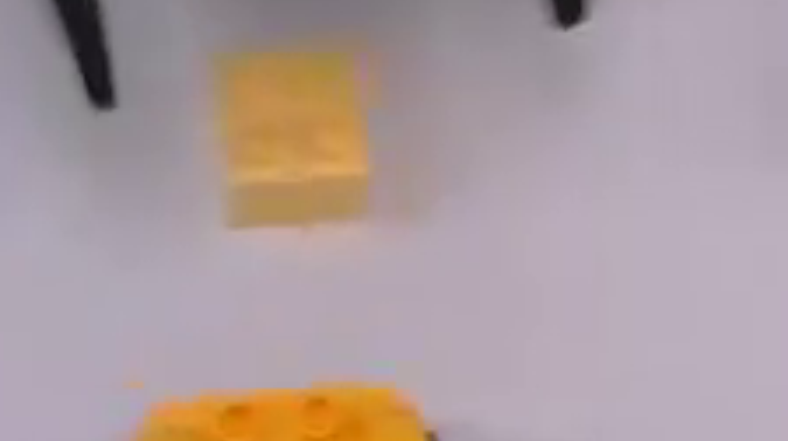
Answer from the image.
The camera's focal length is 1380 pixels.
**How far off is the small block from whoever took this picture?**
That's 30.2cm.

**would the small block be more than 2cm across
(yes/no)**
yes

